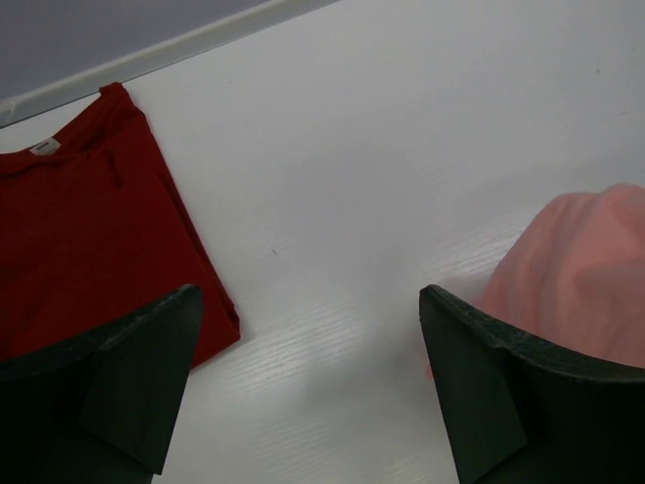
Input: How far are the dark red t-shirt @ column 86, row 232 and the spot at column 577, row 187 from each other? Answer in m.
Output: 0.448 m.
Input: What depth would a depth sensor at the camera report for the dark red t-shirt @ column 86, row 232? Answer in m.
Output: 0.347 m.
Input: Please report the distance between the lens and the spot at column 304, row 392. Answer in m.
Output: 0.331 m.
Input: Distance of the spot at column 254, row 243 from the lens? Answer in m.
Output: 0.370 m.
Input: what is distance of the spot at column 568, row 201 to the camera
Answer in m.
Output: 0.352 m.
